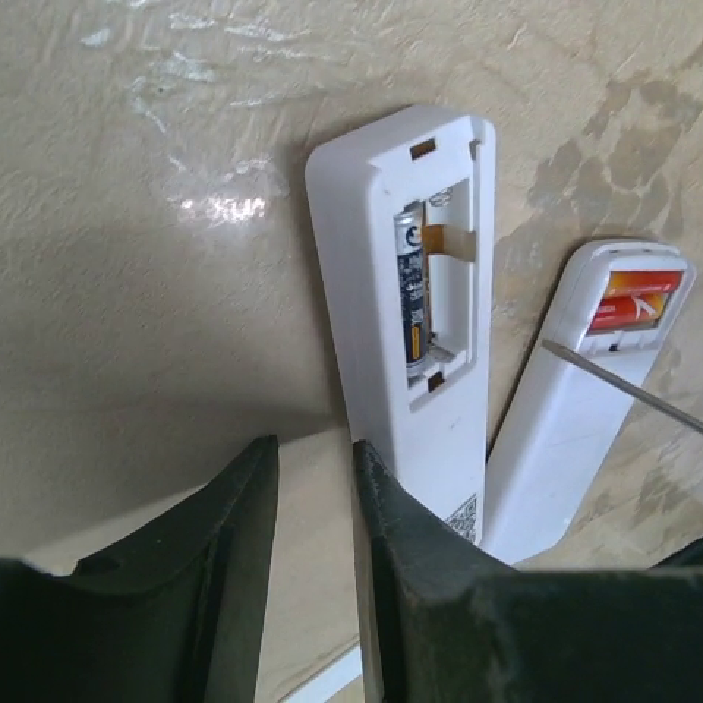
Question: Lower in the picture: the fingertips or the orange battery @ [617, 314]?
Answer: The fingertips.

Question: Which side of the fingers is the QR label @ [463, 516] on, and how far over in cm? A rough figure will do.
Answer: Right: 5cm.

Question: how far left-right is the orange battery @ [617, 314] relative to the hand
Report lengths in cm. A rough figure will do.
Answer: Right: 9cm.

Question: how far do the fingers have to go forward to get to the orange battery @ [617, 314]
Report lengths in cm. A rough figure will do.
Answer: 5cm.

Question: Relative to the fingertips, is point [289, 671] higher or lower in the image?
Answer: Lower.

